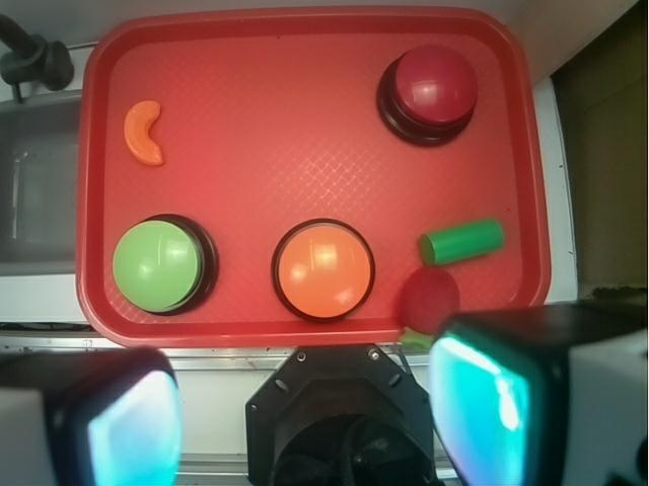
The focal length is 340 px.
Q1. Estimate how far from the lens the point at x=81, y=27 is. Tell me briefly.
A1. 31.9 centimetres from the camera.

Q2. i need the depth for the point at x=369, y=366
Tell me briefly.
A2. Looks like 28.6 centimetres.

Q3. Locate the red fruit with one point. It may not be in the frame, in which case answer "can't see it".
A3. x=429, y=298

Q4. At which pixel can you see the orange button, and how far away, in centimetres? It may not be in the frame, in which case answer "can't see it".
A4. x=323, y=270, 27.5 centimetres

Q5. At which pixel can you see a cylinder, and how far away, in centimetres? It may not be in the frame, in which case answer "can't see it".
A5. x=462, y=241, 28.1 centimetres

